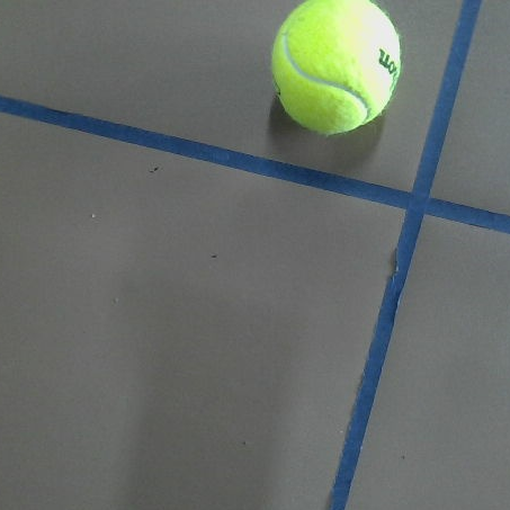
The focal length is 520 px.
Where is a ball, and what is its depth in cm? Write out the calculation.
Location: (336, 50)
Edges: (271, 67), (400, 67)
Apparent size = 400 - 271 = 129 px
Actual size ≈ 6.4 cm
Distance from the camera = focal length · actual size / apparent size = 520 · 6.4 / 129 = 25.8 cm
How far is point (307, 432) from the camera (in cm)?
31.3
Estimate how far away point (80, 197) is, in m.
0.327
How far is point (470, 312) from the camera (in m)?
0.302
